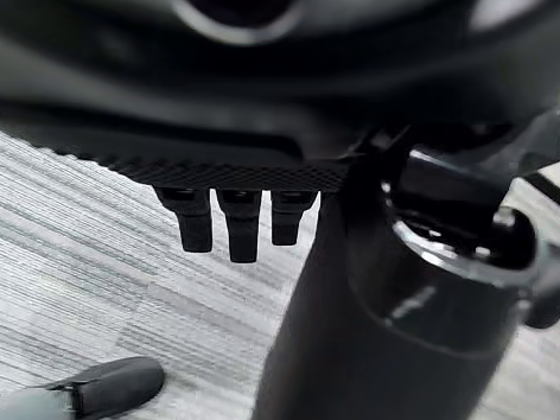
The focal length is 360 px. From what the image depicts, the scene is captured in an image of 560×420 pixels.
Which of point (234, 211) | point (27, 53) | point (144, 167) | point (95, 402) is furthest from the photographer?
point (95, 402)

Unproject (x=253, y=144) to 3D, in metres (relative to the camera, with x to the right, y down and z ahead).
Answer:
(-0.005, -0.011, 0.063)

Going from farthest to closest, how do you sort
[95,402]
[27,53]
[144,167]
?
[95,402] > [144,167] > [27,53]

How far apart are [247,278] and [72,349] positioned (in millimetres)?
263

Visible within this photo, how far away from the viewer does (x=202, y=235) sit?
0.152 meters

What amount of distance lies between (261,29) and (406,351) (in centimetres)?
5.8

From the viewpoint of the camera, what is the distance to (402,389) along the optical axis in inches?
2.58

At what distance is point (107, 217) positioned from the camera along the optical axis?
54.6 cm

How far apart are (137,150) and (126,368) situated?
0.527 m

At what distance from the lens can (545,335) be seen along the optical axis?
764 millimetres

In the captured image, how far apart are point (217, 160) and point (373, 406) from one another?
0.057m

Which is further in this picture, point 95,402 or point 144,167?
point 95,402

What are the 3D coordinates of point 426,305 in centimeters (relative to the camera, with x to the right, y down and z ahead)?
(2.5, 1.7, 6.1)

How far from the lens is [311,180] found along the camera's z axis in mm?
77

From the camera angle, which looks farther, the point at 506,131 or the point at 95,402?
the point at 95,402

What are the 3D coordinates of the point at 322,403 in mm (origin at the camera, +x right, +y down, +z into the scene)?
(9, 40, 72)

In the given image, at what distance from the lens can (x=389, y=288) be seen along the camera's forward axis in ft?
0.208

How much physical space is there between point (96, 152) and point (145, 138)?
0.011 m

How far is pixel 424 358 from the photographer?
0.063 meters

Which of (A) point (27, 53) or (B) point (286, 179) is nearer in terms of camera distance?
(A) point (27, 53)

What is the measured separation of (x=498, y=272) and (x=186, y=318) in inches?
21.25

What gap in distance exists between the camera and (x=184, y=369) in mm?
527

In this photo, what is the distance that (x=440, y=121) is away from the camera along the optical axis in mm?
63
